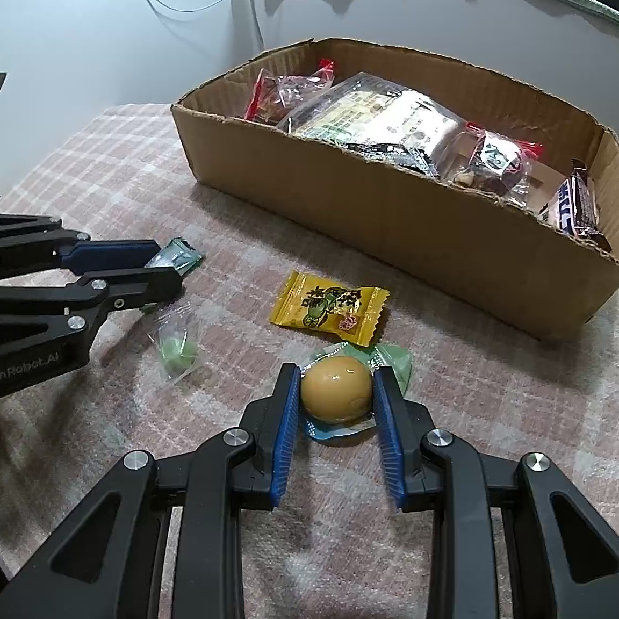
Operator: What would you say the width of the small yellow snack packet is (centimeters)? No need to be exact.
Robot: 2 cm
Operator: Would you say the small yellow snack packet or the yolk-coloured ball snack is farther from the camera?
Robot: The small yellow snack packet
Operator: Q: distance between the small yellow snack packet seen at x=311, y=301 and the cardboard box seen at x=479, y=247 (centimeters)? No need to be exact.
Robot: 7 cm
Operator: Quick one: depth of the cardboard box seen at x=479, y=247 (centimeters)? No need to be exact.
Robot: 12 cm
